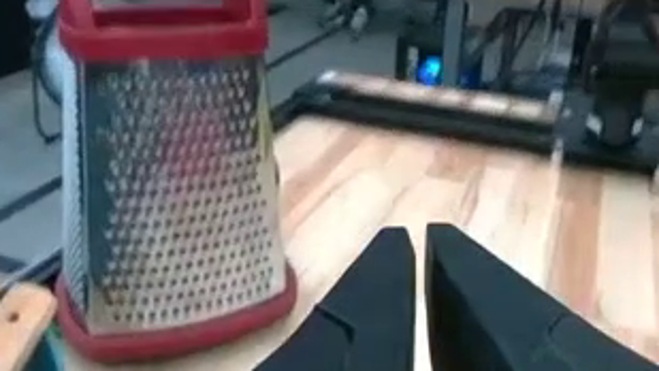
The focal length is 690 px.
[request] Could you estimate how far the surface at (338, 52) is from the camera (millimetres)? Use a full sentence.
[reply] The camera sees the surface at (338, 52) at a depth of 3977 mm.
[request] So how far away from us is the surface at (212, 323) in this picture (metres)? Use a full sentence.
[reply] The range from the camera to the surface at (212, 323) is 0.446 m.
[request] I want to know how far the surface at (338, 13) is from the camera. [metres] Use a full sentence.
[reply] In this image, the depth of the surface at (338, 13) is roughly 4.513 m.
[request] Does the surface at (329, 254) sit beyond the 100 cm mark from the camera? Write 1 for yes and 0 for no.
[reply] 0
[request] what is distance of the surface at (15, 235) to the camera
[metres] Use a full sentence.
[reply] The surface at (15, 235) is at a depth of 2.252 m.
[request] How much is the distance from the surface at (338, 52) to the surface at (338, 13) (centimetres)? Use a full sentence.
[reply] A straight line from the surface at (338, 52) to the surface at (338, 13) would be 64.6 cm long.
